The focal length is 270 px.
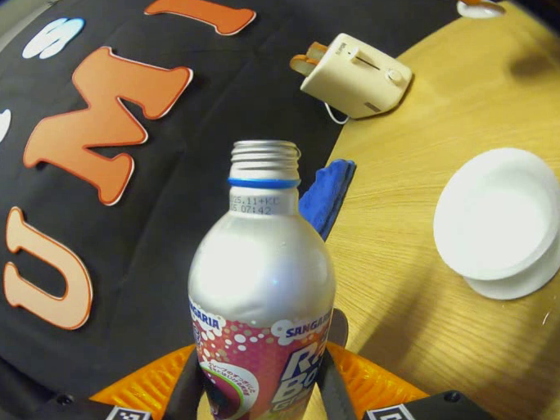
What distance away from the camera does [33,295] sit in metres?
0.403

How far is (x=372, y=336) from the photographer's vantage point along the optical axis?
20.0 cm

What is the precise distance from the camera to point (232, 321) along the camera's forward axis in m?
0.081

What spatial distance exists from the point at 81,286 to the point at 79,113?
1.475 ft

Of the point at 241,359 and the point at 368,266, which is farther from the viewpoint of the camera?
the point at 368,266

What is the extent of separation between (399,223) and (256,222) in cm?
22.3

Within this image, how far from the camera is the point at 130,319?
476 mm

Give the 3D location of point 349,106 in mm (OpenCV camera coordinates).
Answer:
(147, -248, 496)

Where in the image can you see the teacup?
[498,212]

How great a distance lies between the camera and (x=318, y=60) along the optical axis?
1.389 feet

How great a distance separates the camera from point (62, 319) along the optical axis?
422 millimetres

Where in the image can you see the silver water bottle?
[260,301]

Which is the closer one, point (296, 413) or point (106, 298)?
point (296, 413)

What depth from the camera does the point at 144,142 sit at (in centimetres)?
47.2

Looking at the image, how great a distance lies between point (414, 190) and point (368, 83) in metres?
0.249

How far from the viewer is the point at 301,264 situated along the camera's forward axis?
0.087m

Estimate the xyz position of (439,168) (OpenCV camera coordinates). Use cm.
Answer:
(17.3, -5.6, 24.4)

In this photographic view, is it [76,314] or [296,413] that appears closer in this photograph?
[296,413]

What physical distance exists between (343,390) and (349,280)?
0.219 meters
